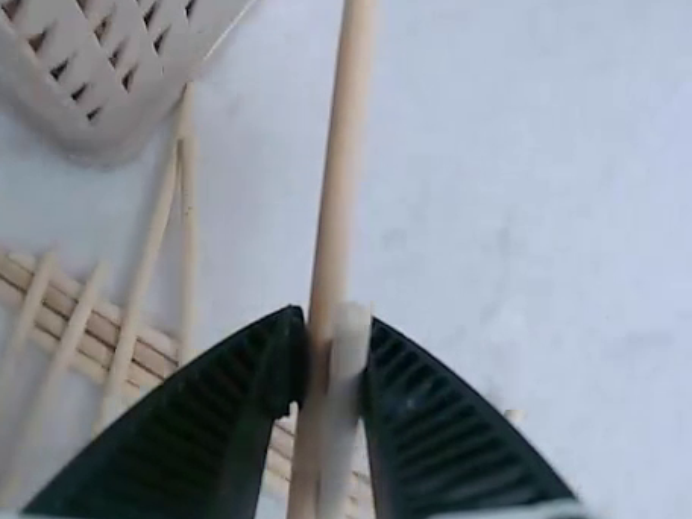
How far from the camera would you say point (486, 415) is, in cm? It's roughly 10 centimeters from the lens.
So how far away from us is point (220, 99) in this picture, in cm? Its depth is about 24 centimeters.
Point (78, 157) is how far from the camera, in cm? Close to 23 centimeters.
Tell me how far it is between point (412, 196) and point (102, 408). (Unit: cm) It's about 13 centimeters.
